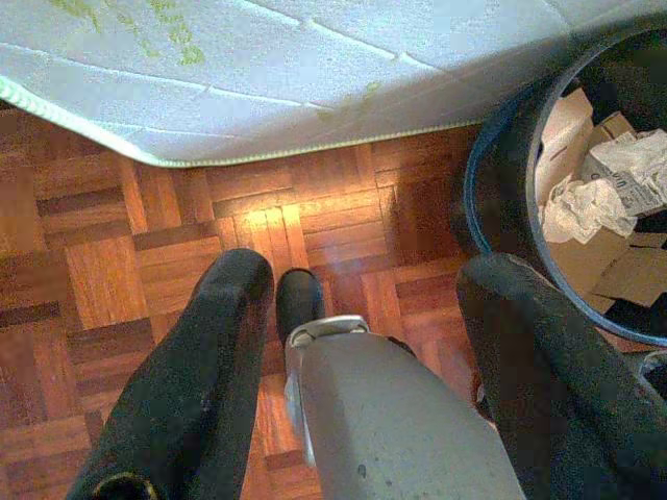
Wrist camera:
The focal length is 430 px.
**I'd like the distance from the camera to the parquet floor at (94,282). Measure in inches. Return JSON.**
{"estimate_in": 24.3}

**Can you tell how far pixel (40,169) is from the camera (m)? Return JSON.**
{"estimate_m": 0.605}

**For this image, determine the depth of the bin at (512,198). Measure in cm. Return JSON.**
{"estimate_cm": 40.1}

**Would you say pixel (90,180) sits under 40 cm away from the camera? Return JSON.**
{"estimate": false}

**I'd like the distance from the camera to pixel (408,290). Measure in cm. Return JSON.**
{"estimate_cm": 65.7}

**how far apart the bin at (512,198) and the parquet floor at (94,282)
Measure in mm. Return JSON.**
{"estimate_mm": 571}

